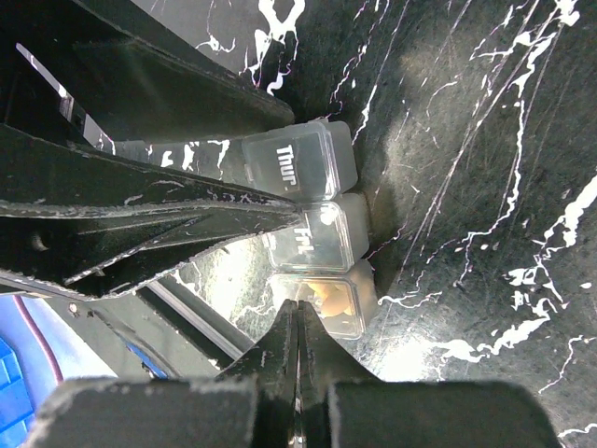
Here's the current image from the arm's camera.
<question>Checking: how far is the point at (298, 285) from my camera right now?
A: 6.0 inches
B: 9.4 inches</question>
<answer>A</answer>
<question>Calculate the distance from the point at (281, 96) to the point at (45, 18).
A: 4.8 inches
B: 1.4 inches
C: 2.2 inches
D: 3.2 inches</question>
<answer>D</answer>
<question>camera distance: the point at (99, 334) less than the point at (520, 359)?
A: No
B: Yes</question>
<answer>A</answer>
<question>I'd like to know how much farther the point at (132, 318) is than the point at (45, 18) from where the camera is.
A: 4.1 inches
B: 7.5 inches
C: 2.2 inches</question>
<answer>B</answer>
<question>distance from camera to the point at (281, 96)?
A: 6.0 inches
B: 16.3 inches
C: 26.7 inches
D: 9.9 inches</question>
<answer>A</answer>
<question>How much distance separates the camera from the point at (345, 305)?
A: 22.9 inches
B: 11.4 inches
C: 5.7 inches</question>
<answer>C</answer>
